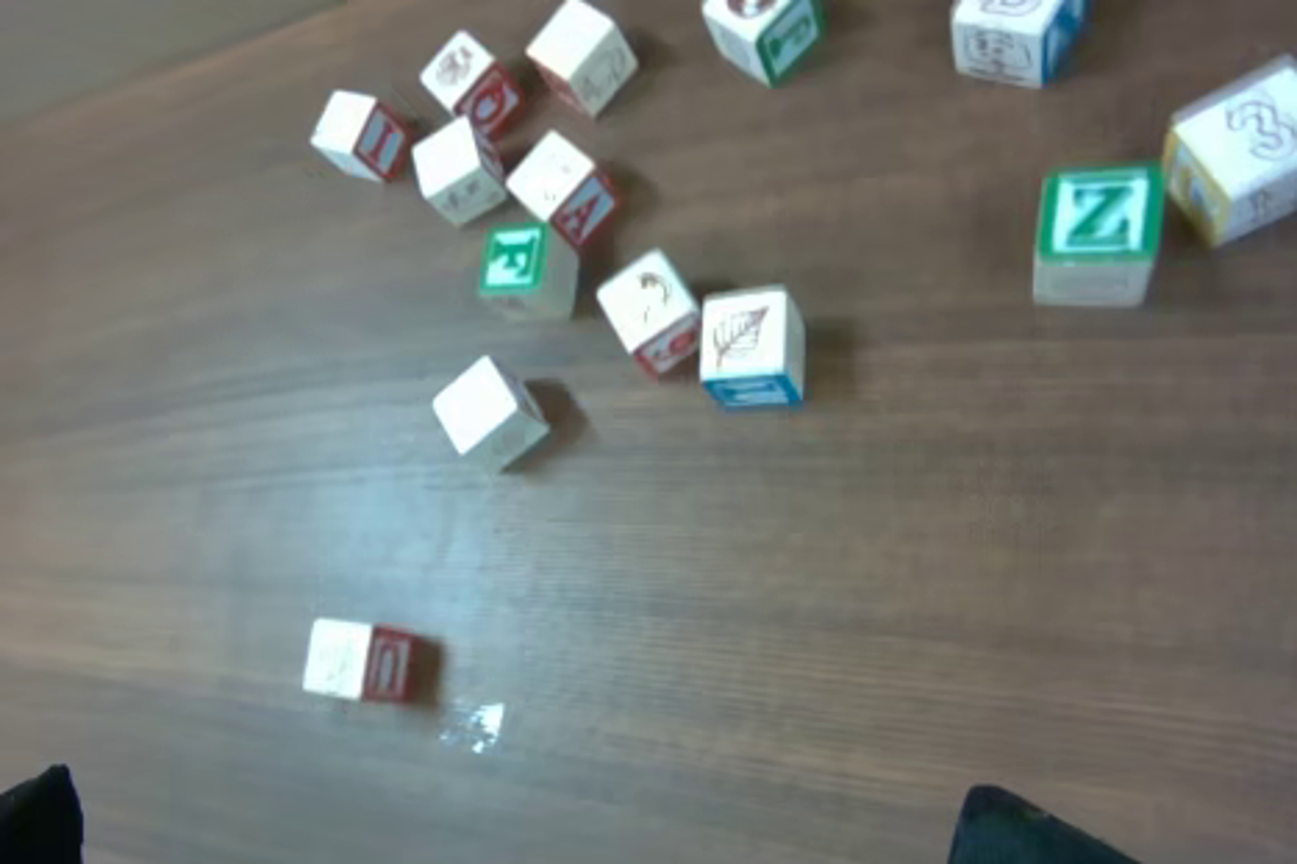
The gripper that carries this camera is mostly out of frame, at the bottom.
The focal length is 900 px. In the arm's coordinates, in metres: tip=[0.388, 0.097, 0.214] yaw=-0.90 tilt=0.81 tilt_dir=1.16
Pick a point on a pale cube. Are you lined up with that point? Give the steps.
Pale cube: at (1262, 140)
Spot straight below the gripper: (829, 776)
Gap right in the image ≈ 0.134 m
Gap up in the image ≈ 0.174 m
Image right, in the arm's axes = (cos(yaw), sin(yaw)) = (cos(-0.90), sin(-0.90)) = (0.622, -0.783)
Image up, in the arm's axes = (-sin(yaw), cos(yaw)) = (0.783, 0.622)
Move = gap right · image right + gap up · image up = 0.134 · (0.622, -0.783) + 0.174 · (0.783, 0.622) = (0.220, 0.003) m
Goal = tip + move = (0.388, 0.097) + (0.220, 0.003) = (0.608, 0.100) m
Length of the move = √(0.220² + 0.003²) = 0.220 m
Lined up (within 0.02 m)? 0.220 ≥ 0.02, so no
